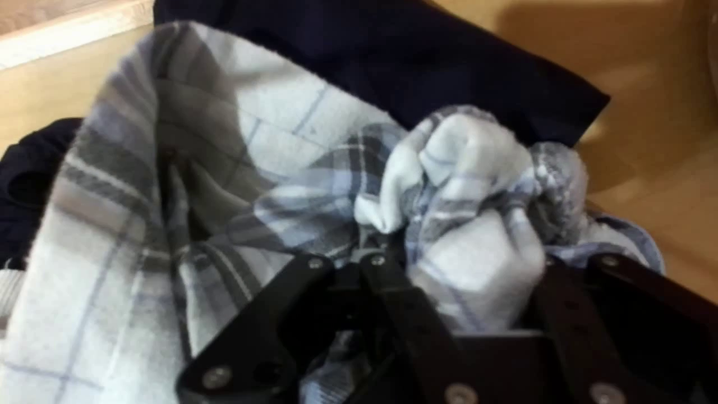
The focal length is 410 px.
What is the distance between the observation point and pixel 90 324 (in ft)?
0.35

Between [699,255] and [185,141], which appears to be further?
[699,255]

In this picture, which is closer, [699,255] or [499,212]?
[499,212]

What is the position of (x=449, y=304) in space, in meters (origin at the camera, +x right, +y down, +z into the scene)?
(0.022, 0.025, 0.102)

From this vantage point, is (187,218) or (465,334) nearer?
(465,334)

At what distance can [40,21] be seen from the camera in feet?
0.73

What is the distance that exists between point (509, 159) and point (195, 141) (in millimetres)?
106

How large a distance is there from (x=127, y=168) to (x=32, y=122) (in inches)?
5.84

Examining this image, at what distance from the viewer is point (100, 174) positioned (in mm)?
111

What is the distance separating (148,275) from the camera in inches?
4.57

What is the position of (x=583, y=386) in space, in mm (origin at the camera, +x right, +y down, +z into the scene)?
(38, 32, 71)

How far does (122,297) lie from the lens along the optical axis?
111mm

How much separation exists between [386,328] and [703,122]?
0.23 meters

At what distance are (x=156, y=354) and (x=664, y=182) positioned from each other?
0.24 meters

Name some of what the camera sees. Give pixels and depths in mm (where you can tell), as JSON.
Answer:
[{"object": "plaid garment", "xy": [292, 225], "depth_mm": 144}, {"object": "dark garment", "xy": [392, 68]}]

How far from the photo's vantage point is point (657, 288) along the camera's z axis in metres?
0.11

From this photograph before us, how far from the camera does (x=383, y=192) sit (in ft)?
0.42

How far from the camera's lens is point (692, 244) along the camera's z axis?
0.701ft
